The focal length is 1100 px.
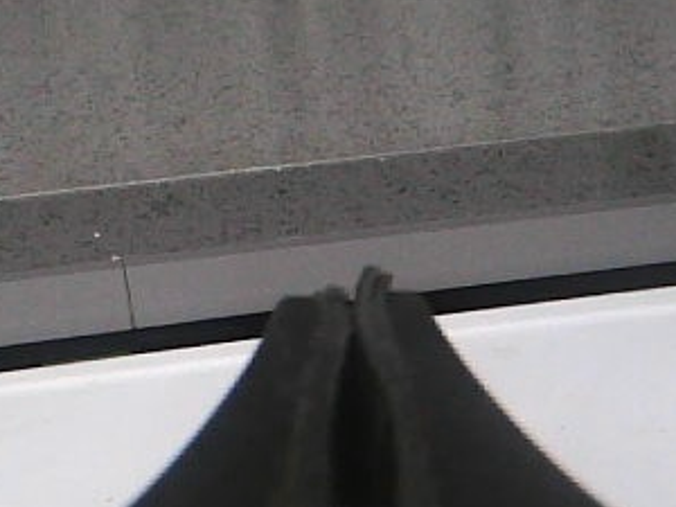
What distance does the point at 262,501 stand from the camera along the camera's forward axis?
8.1 centimetres

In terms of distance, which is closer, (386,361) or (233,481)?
(233,481)

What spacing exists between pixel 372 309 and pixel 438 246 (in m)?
0.43

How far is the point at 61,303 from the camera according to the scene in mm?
549

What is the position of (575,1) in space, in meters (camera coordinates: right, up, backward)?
(0.146, 0.154, -0.665)

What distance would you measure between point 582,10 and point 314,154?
228 millimetres

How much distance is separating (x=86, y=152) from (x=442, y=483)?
48.0 cm

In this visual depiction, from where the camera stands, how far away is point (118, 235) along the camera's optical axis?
0.52 meters

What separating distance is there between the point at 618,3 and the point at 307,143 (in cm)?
24.5

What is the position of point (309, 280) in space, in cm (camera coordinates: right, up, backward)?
(-1.4, -1.3, -55.8)

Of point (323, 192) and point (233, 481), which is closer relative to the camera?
point (233, 481)

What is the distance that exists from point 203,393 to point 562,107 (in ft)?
0.72

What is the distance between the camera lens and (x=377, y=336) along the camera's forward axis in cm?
11.2

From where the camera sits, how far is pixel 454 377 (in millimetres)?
102

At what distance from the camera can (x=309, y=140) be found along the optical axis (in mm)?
529

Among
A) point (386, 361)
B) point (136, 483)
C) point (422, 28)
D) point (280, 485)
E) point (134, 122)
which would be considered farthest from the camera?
point (422, 28)

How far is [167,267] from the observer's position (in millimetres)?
544

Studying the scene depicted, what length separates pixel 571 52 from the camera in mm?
596

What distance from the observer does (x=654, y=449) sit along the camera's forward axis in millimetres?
470

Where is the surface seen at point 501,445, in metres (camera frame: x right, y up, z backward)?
(0.013, -0.015, -0.089)

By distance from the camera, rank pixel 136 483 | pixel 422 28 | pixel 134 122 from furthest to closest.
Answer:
pixel 422 28
pixel 134 122
pixel 136 483

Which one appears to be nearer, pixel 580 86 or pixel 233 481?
pixel 233 481

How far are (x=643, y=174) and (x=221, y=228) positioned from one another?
0.20 metres
